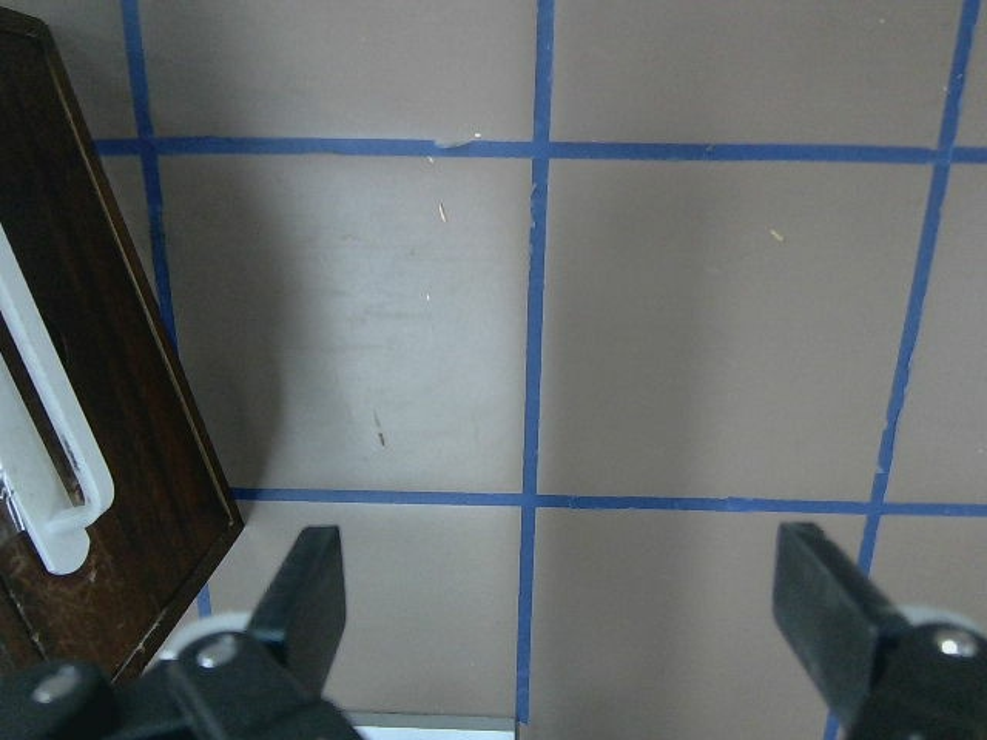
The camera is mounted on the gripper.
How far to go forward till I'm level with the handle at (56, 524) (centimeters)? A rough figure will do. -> 15
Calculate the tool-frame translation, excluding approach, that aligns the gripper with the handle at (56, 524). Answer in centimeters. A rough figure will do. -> left by 22, down by 6
